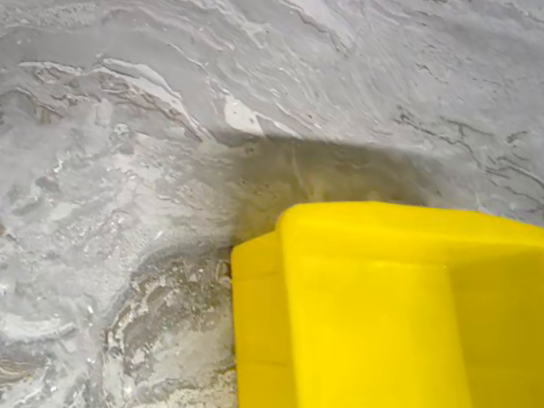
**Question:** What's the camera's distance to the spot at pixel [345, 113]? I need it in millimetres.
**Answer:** 425 mm

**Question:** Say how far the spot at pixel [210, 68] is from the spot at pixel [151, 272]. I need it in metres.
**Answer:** 0.141 m

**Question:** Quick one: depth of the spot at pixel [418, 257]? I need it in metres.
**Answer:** 0.395 m

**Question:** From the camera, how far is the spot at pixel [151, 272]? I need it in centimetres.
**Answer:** 31.9 cm

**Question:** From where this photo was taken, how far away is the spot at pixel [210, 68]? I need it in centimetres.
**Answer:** 37.4 cm

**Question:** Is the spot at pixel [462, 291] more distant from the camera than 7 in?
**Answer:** yes

